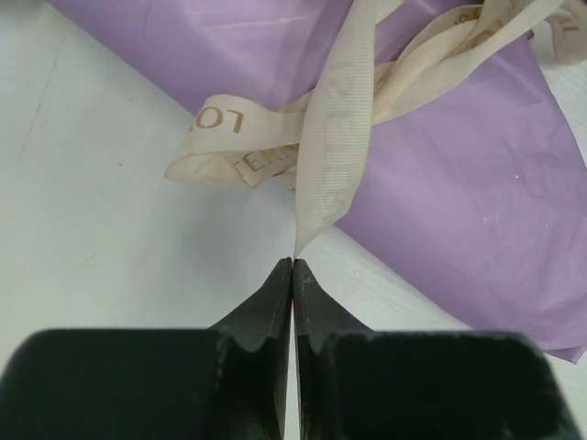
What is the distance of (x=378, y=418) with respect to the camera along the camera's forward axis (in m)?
0.03

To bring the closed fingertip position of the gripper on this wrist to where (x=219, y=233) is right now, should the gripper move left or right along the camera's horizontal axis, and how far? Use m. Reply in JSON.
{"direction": "left", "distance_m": 0.046}

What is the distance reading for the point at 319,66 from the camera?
0.14 m

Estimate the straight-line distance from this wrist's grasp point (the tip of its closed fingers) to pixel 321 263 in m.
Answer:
0.08

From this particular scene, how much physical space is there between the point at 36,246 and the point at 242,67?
19.5cm

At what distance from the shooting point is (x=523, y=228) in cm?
18.0

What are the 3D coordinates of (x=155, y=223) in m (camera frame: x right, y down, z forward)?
(-0.088, -0.002, 0.226)

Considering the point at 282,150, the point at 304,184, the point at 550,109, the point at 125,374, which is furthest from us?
the point at 550,109

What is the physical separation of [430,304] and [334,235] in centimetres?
7.8

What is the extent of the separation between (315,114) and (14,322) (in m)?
0.27

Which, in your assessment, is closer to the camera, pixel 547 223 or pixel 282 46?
pixel 282 46

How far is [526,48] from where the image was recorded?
158mm

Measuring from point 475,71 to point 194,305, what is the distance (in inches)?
8.11

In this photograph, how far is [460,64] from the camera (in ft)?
0.45

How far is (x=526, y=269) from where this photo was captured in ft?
0.61

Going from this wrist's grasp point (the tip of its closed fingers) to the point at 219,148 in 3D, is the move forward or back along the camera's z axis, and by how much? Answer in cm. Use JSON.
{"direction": "back", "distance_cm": 2.0}

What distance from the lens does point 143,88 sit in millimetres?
207

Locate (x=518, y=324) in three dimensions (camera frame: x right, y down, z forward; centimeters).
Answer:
(12.4, 5.5, 19.8)

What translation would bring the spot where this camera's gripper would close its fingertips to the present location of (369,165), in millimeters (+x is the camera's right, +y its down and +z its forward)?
(34, -44, 9)

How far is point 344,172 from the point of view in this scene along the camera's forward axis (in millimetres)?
119

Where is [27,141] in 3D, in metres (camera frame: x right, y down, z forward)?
(-0.165, -0.052, 0.219)

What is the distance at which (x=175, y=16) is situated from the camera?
136mm

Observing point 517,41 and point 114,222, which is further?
point 114,222

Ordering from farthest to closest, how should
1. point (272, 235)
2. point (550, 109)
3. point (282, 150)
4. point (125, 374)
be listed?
1. point (272, 235)
2. point (550, 109)
3. point (282, 150)
4. point (125, 374)

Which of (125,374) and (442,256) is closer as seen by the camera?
(125,374)

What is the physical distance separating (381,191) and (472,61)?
62mm

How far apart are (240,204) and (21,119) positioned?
143mm
